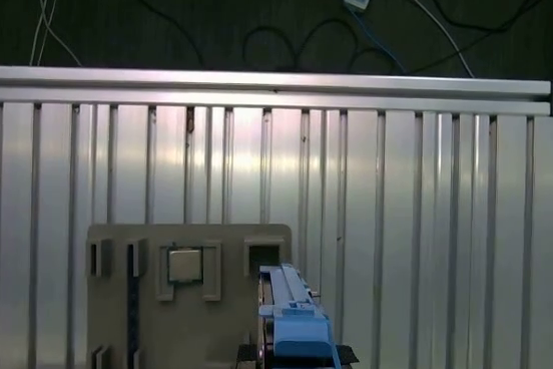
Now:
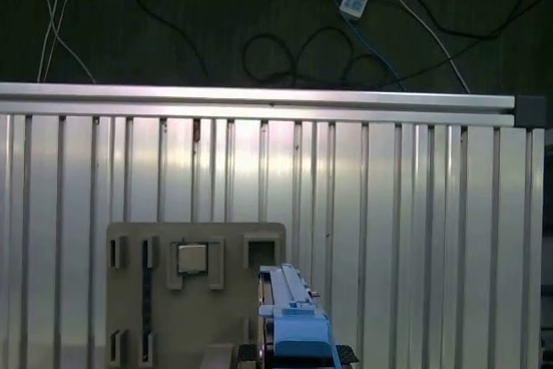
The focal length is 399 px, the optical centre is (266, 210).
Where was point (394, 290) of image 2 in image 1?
[414, 301]
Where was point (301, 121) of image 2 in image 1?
[308, 110]
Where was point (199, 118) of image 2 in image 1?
[193, 106]
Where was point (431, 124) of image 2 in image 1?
[456, 113]
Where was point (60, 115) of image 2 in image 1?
[35, 103]
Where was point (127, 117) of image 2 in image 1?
[111, 105]
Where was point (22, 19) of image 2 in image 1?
[12, 11]
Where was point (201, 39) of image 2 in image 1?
[199, 32]
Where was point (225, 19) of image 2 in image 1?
[224, 11]
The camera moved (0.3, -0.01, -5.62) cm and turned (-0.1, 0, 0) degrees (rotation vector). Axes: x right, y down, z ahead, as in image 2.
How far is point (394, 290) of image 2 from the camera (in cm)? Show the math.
In image 1: (414, 301)
Lens distortion: small
With the camera's turn undone = (414, 301) rotated by (0.1, 0, 0) degrees = (414, 300)
Parallax in x = 414 − 394 = 20 px
Pixels from centre = 414 − 266 = 148 px
Depth = (focal length × move right − pixels from centre × move ahead) ÷ parallax = (399 × 0.3 − 148 × (-5.62)) ÷ 20 = (119.7 − (-831.76)) ÷ 20 = 951.46 ÷ 20 = 47.6 cm
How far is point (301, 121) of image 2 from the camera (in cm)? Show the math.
In image 1: (308, 110)
Lens distortion: small
With the camera's turn undone = (308, 110) rotated by (0.1, 0, 0) degrees = (308, 109)
Parallax in y = 109 − 121 = -12 px
Pixels from centre = 109 − 210 = -101 px
Depth = (focal length × move down − pixels from centre × move ahead) ÷ parallax = (399 × (-0.01) − (-101) × (-5.62)) ÷ (-12) = (-3.99 − 567.62) ÷ (-12) = -571.61 ÷ (-12) = 47.6 cm
